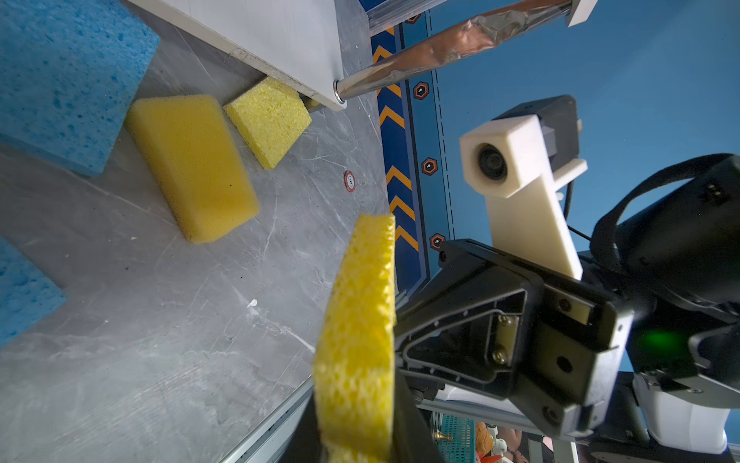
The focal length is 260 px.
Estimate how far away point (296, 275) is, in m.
0.355
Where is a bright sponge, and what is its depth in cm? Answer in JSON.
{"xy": [78, 49], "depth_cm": 16.9}
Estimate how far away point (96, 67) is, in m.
0.175
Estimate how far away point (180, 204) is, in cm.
21.5
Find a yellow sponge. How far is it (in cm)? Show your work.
Location: (178, 129)
Opposite edges: (157, 180), (233, 140)
Span in the image = sqrt((233 - 157)^2 + (180 - 140)^2) = 86 px
True span ≈ 7.2 cm
Depth = focal length * true span / span in the image = 260 * 7.2 / 86 = 21.8 cm
